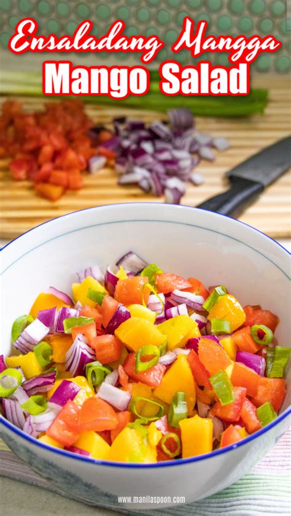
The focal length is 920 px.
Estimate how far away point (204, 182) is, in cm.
93.8
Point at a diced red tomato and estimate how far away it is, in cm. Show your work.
Position in the image: (65, 424)
Edge pixels: (60, 443), (73, 401)
Apparent size = √((73 − 60)² + (443 − 401)²) = 44 px
Physical size ≈ 2.5 cm
Distance = focal length × physical size / apparent size = 920 × 2.5 / 44 = 52.3 cm
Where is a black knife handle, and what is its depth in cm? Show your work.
Position in the image: (234, 197)
Edge pixels: (197, 207), (261, 184)
Apparent size = √((261 − 197)² + (207 − 184)²) = 68 px
Physical size ≈ 6.1 cm
Distance = focal length × physical size / apparent size = 920 × 6.1 / 68 = 82.5 cm
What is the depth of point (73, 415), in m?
0.539
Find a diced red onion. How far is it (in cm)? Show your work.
Position in the image: (78, 356)
Edge pixels: (73, 375), (83, 339)
Apparent size = √((83 − 73)² + (375 − 339)²) = 37 px
Physical size ≈ 2.4 cm
Distance = focal length × physical size / apparent size = 920 × 2.4 / 37 = 59.7 cm
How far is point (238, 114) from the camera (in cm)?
107.3
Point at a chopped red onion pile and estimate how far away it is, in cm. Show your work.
Position in the image: (159, 153)
Edge pixels: (89, 159), (228, 146)
Apparent size = √((228 − 89)² + (159 − 146)²) = 140 px
Physical size ≈ 14.9 cm
Distance = focal length × physical size / apparent size = 920 × 14.9 / 140 = 97.9 cm
